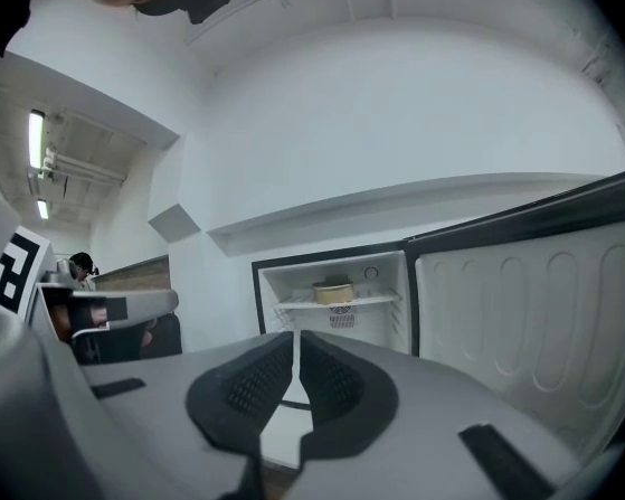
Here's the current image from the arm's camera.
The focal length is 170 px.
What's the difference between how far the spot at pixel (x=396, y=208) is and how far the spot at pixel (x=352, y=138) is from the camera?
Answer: The camera's distance to the spot at pixel (x=396, y=208) is greater than its distance to the spot at pixel (x=352, y=138) by 109 millimeters.
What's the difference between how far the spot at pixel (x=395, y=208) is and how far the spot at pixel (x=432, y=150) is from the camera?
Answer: The camera's distance to the spot at pixel (x=395, y=208) is greater than its distance to the spot at pixel (x=432, y=150) by 197 millimeters.
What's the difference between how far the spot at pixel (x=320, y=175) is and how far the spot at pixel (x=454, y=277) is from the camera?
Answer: The camera's distance to the spot at pixel (x=320, y=175) is greater than its distance to the spot at pixel (x=454, y=277) by 480 millimeters.
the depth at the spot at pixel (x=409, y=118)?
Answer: The camera sees the spot at pixel (x=409, y=118) at a depth of 594 millimeters.
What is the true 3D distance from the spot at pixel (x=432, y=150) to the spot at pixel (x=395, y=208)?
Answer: Taking depth into account, the spot at pixel (x=432, y=150) and the spot at pixel (x=395, y=208) are 309 millimeters apart.
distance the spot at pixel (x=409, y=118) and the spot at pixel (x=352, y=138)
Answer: The real-world distance between the spot at pixel (x=409, y=118) and the spot at pixel (x=352, y=138) is approximately 287 millimeters.
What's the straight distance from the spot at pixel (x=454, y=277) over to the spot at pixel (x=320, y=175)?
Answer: The distance separating the spot at pixel (x=454, y=277) and the spot at pixel (x=320, y=175) is roughly 628 millimeters.
